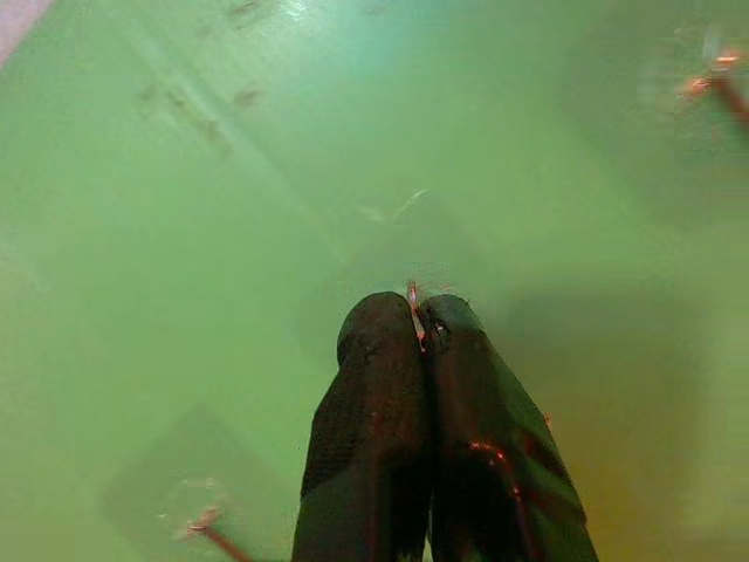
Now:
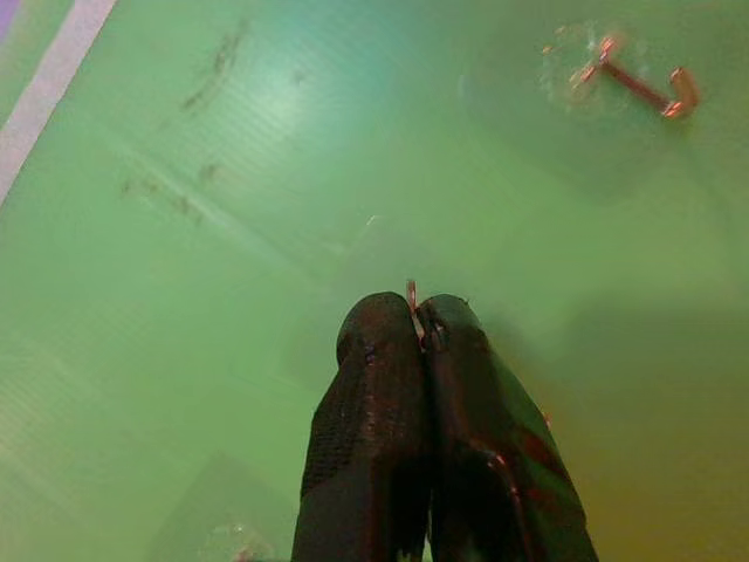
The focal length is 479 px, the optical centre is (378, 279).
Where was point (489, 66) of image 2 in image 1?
[589, 51]
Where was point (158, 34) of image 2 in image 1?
out of view
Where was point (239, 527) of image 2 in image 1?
[208, 482]
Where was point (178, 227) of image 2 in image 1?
[199, 154]
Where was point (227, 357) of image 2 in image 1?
[230, 308]
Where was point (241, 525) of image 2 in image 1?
[211, 480]
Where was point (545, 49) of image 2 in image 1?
[656, 47]
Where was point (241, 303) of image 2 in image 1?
[256, 254]
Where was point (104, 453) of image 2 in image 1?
[73, 382]
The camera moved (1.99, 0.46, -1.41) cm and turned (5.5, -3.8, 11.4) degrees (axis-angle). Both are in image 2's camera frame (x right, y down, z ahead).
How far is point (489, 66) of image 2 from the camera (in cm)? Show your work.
In image 1: (589, 51)
Lens distortion: small
Without the rotation = (589, 51) rotated by (-5.5, 3.8, -11.4) degrees = (573, 60)
Shift in x = 573 - 489 = 84 px
Pixels from centre = 573 - 378 = 195 px
Depth = (focal length · move right - pixels from centre · move ahead) / shift = (479 · 1.99 - 195 · (-1.41)) / 84 = (953.21 - (-274.95)) / 84 = 1228.16 / 84 = 14.6 cm
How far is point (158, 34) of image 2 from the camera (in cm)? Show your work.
In image 1: out of view, so can't triangulate
Estimated depth ≈ 16.3 cm
